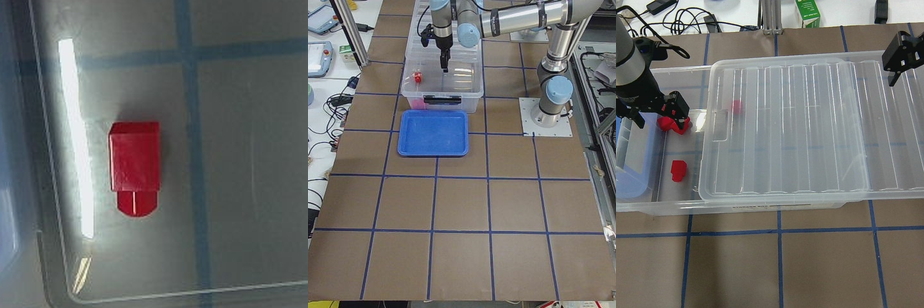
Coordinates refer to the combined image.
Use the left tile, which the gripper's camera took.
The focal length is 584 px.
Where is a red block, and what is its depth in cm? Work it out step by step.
Location: (134, 166)
Edges: (134, 121), (134, 216)
Size in pixels = 216 − 121 = 95 px
Actual size ≈ 6.4 cm
Distance from the camera = focal length × actual size ÷ size in pixels = 584 × 6.4 ÷ 95 = 39.3 cm
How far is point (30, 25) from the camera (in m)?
0.38
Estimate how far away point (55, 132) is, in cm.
40.0
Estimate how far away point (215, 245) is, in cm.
42.5
